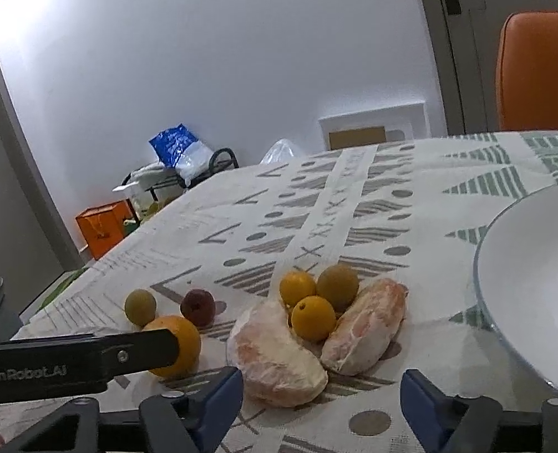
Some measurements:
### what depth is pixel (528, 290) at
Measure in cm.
The depth is 17.9 centimetres.

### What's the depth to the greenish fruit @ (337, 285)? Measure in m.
It's roughly 0.242 metres from the lens.

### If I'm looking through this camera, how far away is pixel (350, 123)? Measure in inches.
Maybe 66.8 inches.

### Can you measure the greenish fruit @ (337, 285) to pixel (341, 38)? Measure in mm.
It's about 1573 millimetres.

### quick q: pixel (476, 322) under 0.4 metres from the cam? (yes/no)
yes

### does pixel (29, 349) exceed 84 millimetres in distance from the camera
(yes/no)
yes

